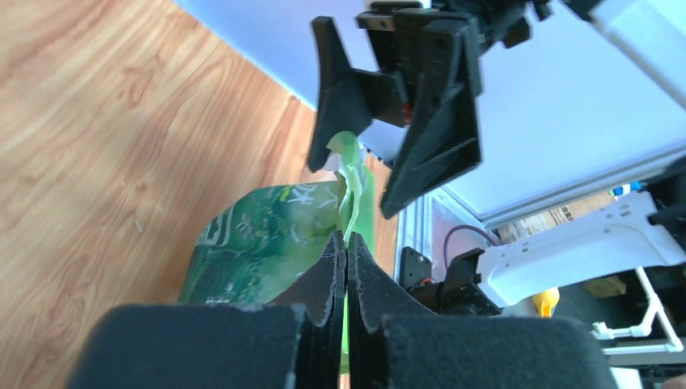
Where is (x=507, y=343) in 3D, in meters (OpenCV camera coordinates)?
(0.014, 0.013, 0.031)

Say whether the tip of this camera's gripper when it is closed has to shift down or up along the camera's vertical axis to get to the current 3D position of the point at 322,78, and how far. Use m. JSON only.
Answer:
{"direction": "up", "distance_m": 0.114}

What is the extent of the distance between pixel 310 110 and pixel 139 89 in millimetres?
253

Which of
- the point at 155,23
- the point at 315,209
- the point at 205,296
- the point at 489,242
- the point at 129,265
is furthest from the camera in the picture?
the point at 489,242

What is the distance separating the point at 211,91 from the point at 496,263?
1.385ft

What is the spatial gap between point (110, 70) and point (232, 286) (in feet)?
0.953

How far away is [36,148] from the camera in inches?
11.89

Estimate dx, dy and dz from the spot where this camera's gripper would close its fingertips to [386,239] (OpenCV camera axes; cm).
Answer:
(6.3, 5.2, 43.2)

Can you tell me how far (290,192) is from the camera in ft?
1.041

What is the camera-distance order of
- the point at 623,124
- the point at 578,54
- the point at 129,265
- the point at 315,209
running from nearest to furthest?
the point at 315,209
the point at 129,265
the point at 578,54
the point at 623,124

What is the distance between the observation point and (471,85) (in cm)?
20.3

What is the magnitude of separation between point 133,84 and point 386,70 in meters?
0.290

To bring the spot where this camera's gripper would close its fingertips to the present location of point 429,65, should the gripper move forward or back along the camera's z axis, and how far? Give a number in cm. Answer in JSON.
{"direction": "forward", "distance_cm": 5.1}

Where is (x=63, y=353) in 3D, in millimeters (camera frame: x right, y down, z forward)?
(-219, 120, 265)

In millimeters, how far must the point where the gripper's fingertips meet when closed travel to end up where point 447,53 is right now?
117

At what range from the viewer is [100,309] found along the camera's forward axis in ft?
0.954

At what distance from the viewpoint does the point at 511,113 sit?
2.023 ft

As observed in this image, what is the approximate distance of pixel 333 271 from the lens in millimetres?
99

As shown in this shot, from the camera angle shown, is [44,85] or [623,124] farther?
[623,124]

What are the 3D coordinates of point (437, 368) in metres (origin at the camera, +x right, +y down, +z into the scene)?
(0.008, 0.015, 0.030)

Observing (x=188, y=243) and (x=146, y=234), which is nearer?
(x=146, y=234)

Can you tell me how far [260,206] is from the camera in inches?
12.21

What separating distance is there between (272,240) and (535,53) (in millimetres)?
494

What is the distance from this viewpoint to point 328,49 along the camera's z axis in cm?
26.9

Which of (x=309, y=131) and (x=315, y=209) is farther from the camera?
(x=309, y=131)

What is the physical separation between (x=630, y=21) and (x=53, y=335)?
1.557ft

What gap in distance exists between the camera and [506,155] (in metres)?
0.698
